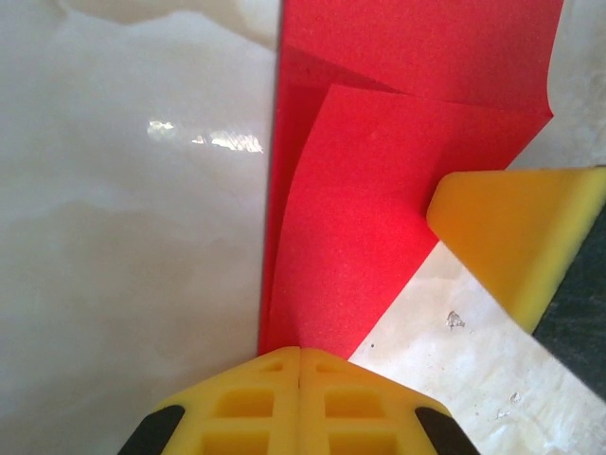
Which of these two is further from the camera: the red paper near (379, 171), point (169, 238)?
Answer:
The red paper near (379, 171).
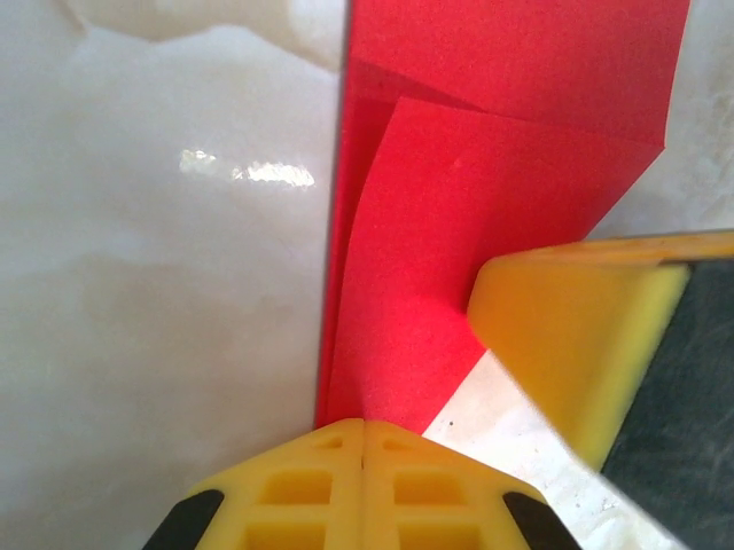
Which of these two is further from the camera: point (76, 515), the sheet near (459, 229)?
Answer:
The sheet near (459, 229).
